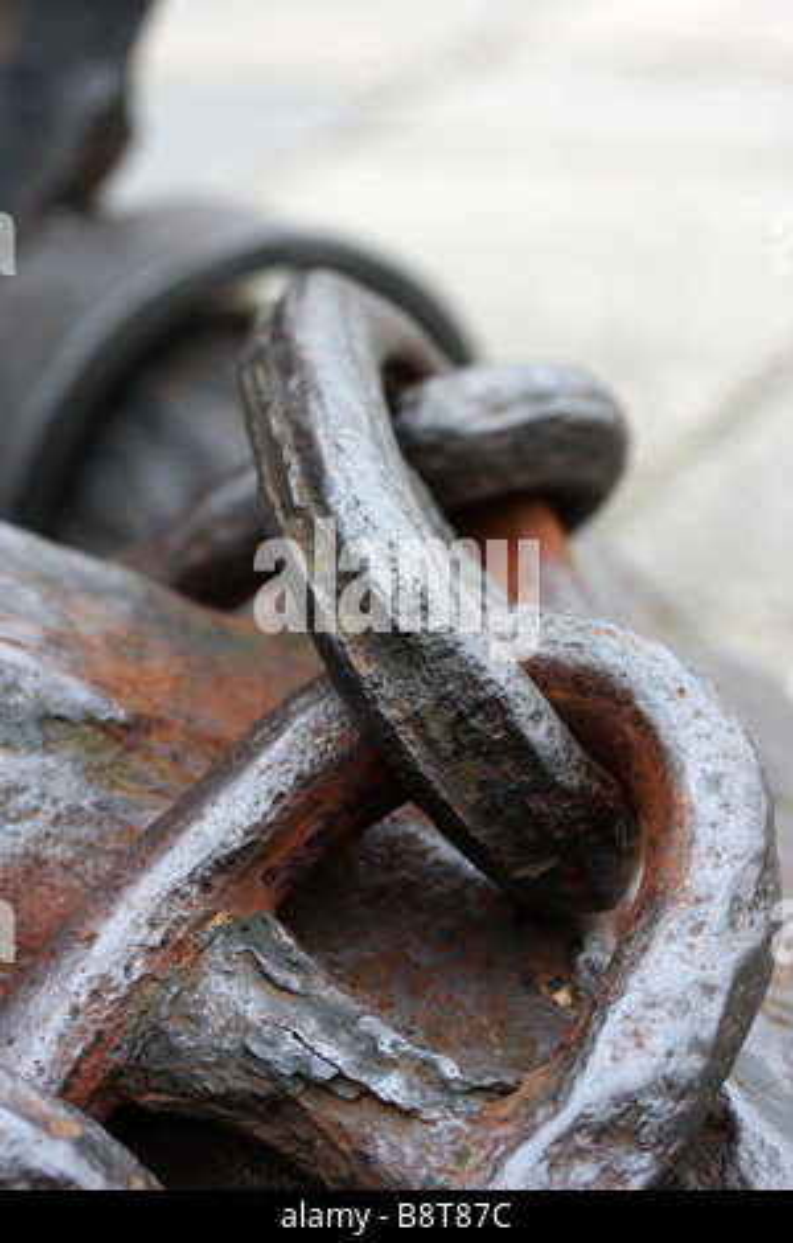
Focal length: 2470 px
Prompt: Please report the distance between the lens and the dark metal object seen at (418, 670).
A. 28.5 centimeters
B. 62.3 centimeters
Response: B.

